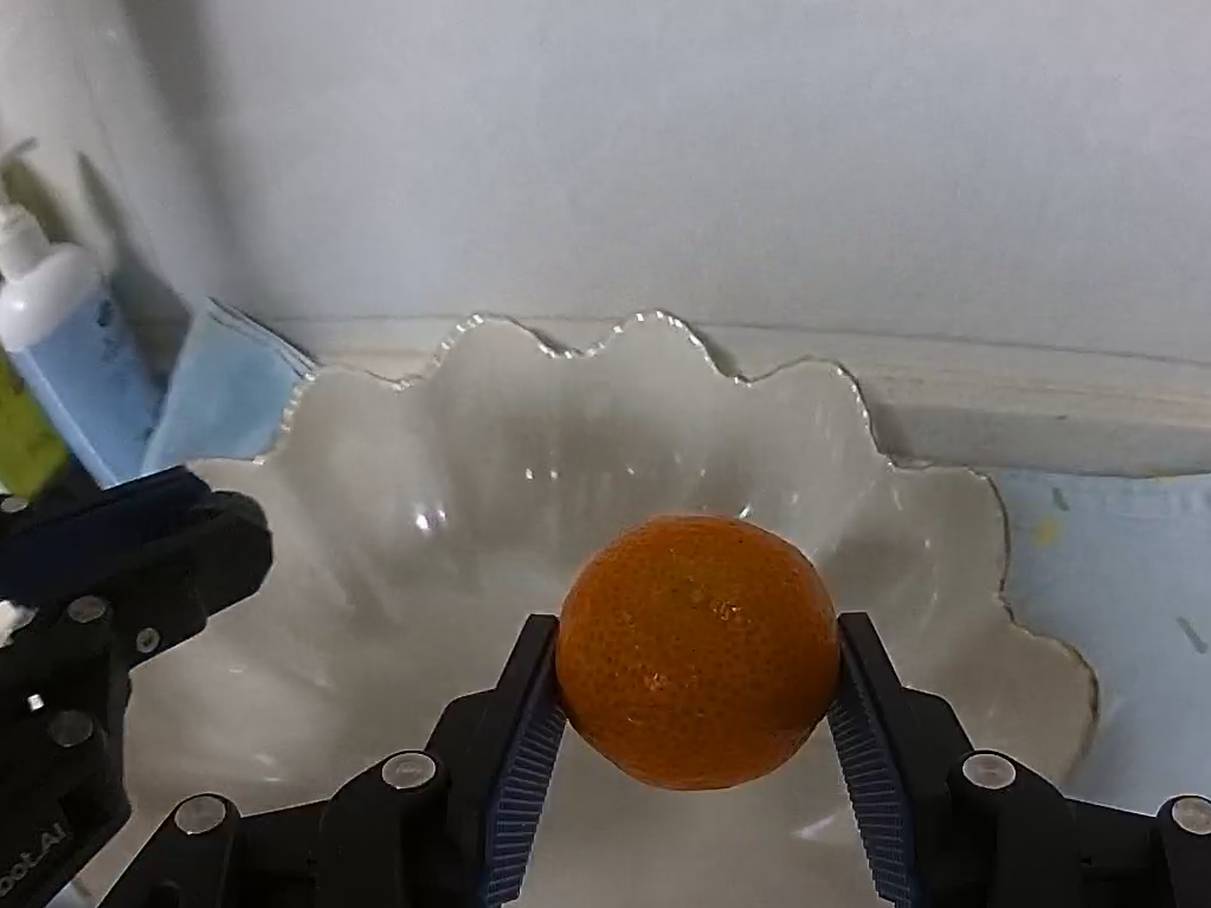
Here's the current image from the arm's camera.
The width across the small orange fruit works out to four centimetres.
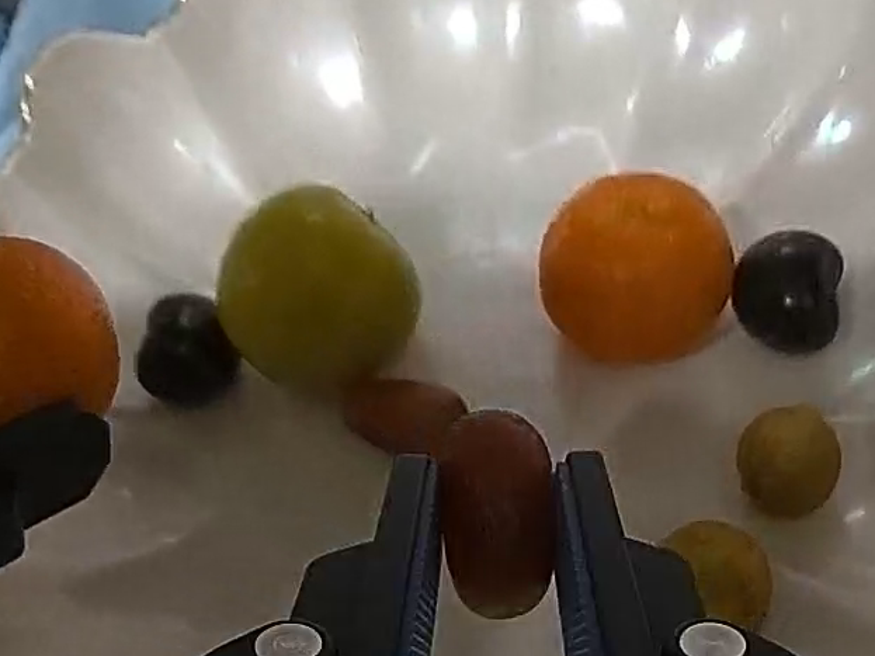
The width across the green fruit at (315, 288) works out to five centimetres.
